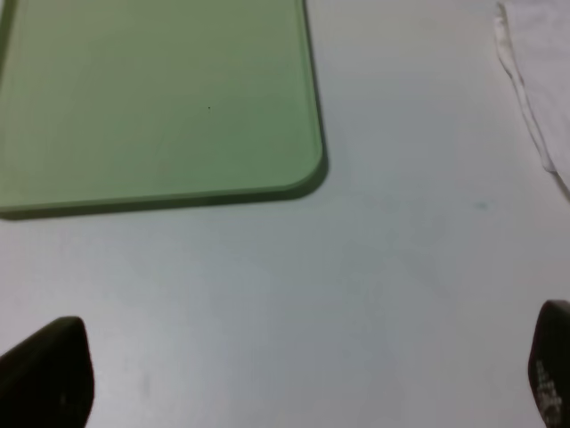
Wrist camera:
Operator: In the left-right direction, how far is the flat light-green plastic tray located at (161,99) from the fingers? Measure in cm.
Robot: left by 10.4 cm
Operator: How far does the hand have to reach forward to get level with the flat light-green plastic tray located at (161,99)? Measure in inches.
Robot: 13.1 in
